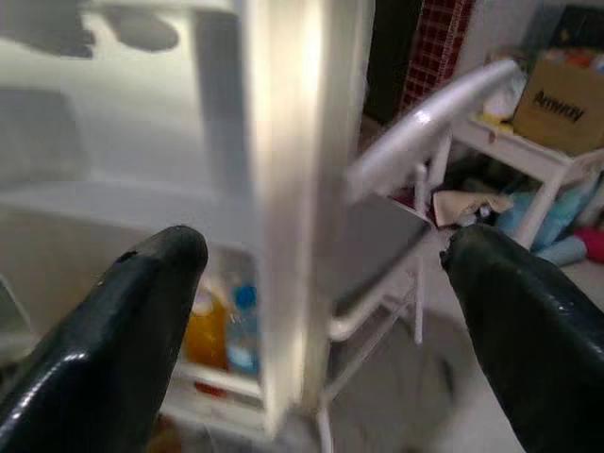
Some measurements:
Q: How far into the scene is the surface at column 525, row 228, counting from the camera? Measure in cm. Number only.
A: 123.2
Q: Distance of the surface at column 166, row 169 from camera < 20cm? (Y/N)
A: N
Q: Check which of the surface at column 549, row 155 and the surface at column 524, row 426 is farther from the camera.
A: surface at column 549, row 155
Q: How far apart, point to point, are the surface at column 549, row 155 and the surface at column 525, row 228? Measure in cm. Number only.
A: 25.0
